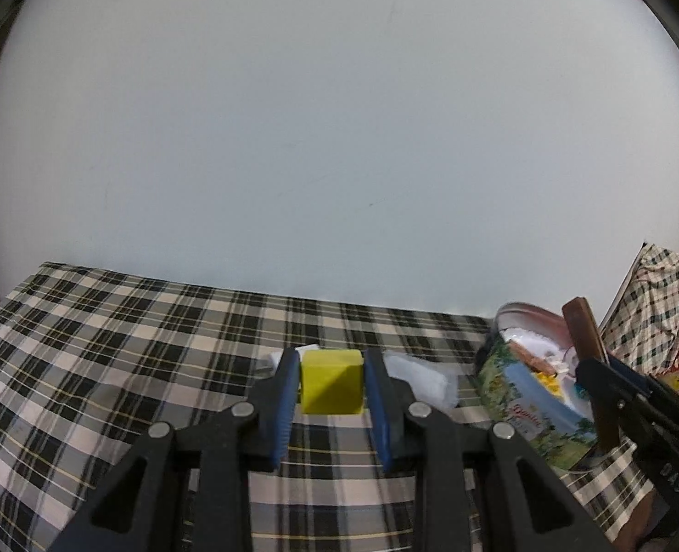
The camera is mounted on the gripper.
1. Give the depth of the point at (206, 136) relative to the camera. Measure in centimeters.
roughly 27.8 cm
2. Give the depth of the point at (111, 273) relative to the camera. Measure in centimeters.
roughly 30.9 cm
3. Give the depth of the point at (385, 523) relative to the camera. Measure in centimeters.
roughly 12.8 cm
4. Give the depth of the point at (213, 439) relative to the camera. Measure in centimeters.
roughly 6.3 cm
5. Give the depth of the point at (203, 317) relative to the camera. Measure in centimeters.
roughly 28.7 cm
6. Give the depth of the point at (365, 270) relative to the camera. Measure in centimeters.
roughly 37.8 cm
